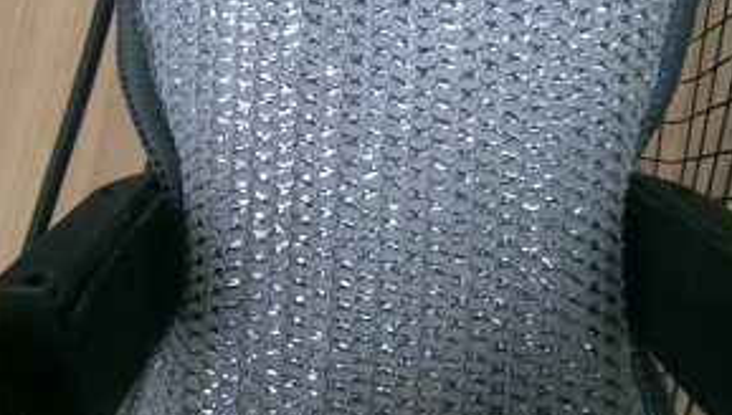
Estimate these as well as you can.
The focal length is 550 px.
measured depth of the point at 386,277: 8.1 cm
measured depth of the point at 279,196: 7.9 cm
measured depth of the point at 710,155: 18.2 cm
